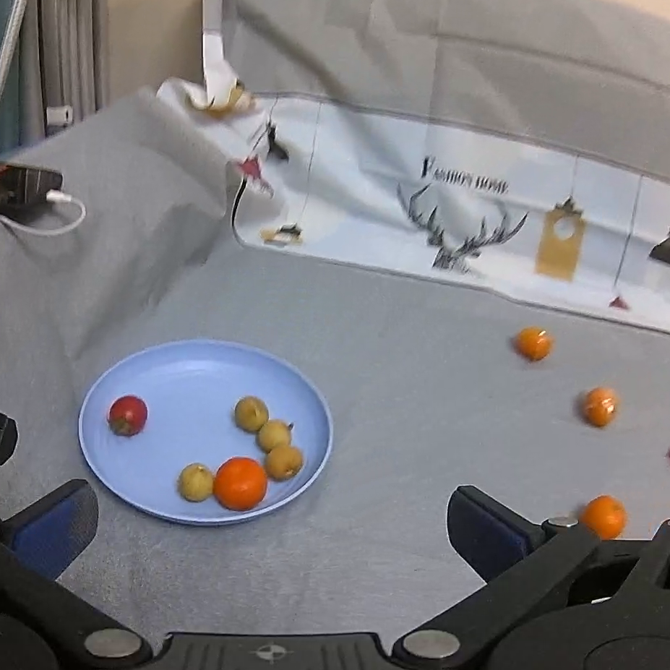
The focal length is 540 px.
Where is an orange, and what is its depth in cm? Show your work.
Pixel: (240, 483)
Endpoints: (213, 483), (267, 483)
Size in pixels = 267 - 213 = 54 px
Actual size ≈ 3.8 cm
Depth = focal length * actual size / size in pixels = 540 * 3.8 / 54 = 38.0 cm
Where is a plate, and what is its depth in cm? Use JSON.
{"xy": [191, 385], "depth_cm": 47.1}
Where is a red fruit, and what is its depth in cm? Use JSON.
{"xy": [127, 415], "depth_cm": 41.2}
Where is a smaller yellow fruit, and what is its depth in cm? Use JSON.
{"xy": [284, 460], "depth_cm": 39.5}
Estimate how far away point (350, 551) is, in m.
0.36
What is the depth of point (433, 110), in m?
0.67
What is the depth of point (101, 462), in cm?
38.7
